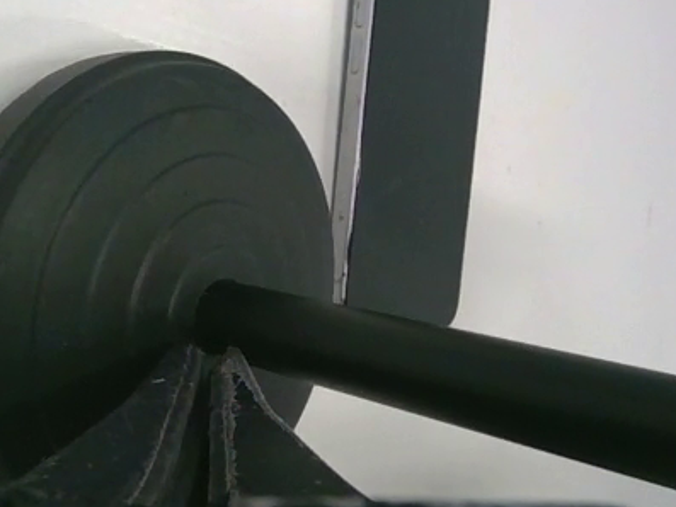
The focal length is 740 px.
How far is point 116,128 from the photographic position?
0.146 meters

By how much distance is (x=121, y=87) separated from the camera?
14.7 centimetres

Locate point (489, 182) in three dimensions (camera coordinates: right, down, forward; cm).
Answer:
(6.1, -2.9, 31.9)

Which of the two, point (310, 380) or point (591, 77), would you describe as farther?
point (591, 77)

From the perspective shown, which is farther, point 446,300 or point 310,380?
point 446,300

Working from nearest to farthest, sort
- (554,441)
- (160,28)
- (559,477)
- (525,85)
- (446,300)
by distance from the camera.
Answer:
(554,441), (160,28), (446,300), (525,85), (559,477)

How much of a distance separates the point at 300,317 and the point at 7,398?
5.9 centimetres

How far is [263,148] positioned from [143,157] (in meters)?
0.038

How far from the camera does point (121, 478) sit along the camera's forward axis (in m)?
0.077

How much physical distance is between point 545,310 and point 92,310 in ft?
0.894

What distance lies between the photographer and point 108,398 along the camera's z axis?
14.5 cm

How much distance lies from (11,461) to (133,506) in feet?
0.247

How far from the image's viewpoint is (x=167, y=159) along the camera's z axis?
0.157m

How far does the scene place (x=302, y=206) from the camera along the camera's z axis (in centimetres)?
19.7

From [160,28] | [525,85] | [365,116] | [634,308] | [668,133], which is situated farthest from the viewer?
[668,133]

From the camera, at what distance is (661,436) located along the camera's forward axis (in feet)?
0.383

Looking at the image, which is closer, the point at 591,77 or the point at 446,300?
the point at 446,300

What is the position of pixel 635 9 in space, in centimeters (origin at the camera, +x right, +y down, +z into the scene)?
(16.8, -14.0, 45.4)

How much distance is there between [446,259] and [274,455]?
0.636ft

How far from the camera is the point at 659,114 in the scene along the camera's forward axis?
1.634 ft

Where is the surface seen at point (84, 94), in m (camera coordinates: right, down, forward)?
(-0.050, -0.031, 0.140)

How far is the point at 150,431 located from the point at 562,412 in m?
0.067

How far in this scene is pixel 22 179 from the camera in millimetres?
129
